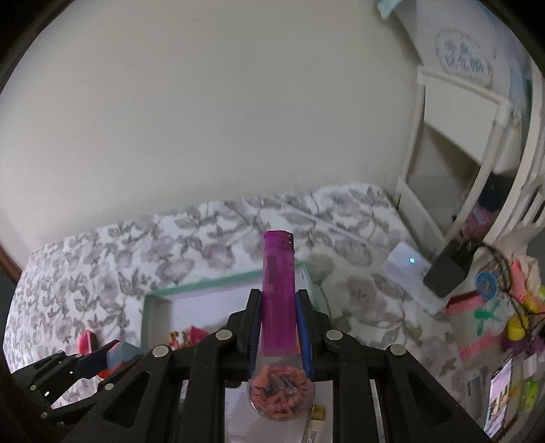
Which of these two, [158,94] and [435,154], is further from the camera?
[435,154]

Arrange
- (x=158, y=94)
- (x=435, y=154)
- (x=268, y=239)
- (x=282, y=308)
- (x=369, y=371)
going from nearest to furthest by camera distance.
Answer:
(x=369, y=371), (x=282, y=308), (x=268, y=239), (x=158, y=94), (x=435, y=154)

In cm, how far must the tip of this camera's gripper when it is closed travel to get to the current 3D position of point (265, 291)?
1.3

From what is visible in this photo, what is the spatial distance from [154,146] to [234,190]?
19.1cm

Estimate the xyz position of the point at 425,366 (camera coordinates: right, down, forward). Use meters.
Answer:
(0.189, 0.159, 0.179)

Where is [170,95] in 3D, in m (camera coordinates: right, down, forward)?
(-0.185, -0.253, 0.268)

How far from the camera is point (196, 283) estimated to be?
260 millimetres

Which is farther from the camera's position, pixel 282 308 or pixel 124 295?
pixel 124 295

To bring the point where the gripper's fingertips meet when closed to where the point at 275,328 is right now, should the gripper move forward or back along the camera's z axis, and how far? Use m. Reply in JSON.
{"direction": "back", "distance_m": 0.019}

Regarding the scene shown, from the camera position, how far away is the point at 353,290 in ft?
0.87

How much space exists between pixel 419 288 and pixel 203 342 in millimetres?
274

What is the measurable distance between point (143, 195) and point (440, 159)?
0.73 m

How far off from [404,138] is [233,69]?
366mm

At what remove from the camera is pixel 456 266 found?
16.8cm

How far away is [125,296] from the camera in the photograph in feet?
0.92

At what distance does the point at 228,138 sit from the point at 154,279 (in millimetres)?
278

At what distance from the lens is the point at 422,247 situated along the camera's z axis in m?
0.37

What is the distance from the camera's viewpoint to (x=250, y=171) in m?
0.39

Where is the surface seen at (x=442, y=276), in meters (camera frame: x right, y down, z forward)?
(0.200, 0.044, 0.190)

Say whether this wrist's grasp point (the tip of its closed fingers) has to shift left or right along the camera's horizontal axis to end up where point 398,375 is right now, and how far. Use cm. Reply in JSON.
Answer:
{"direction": "right", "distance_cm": 4.0}

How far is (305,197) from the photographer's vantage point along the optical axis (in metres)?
0.40

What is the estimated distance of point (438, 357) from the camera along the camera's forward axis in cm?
18.0

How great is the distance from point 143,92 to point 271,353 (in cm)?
42.9

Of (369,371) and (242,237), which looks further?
(242,237)

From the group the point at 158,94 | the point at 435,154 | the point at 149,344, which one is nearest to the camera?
the point at 149,344

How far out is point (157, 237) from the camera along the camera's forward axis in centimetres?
36.3

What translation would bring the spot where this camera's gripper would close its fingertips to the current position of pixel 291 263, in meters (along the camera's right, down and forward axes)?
(0.009, -0.022, 0.001)
